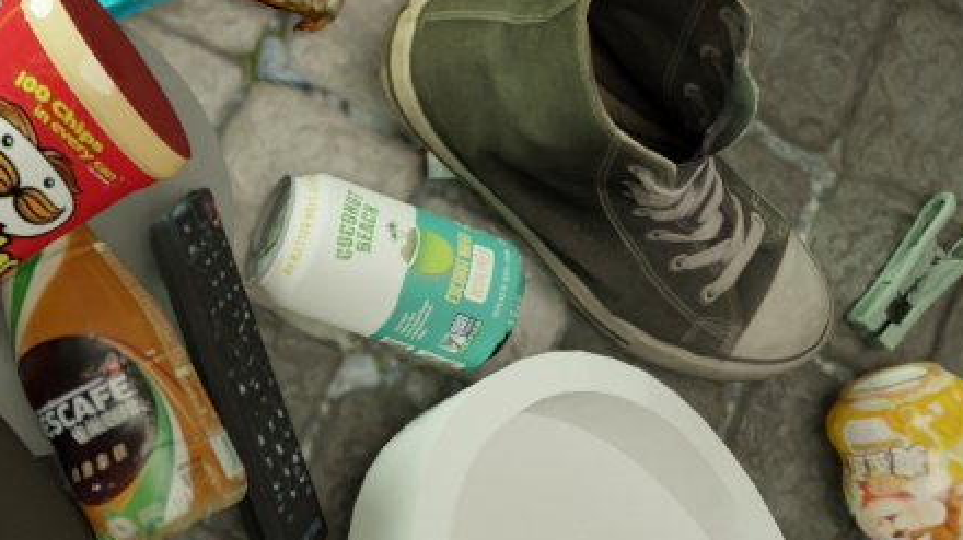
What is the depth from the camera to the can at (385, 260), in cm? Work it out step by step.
Opposite edges: (255, 227), (517, 318)
True span across the line of sight: about 10.9 cm
Apparent span = sqrt((517 - 255)^2 + (318 - 227)^2) = 277 px
Focal length: about 2010 px
Distance = focal length * true span / apparent span = 2010 * 10.9 / 277 = 79.1 cm
